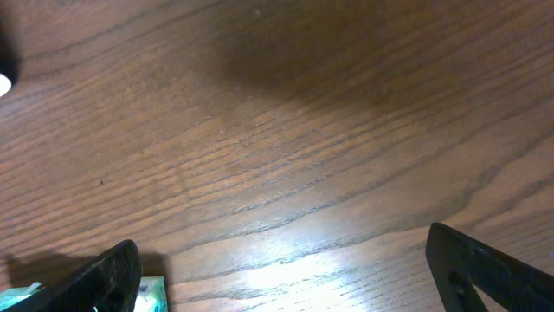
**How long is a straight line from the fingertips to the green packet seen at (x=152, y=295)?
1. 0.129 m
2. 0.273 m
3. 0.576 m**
1.

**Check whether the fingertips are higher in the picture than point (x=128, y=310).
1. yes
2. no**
1.

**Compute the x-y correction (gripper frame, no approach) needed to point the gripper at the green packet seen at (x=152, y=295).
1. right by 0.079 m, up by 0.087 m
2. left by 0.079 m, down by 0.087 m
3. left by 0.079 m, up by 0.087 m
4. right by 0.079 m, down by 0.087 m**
2.

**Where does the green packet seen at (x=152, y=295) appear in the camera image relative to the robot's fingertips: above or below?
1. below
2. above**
1.

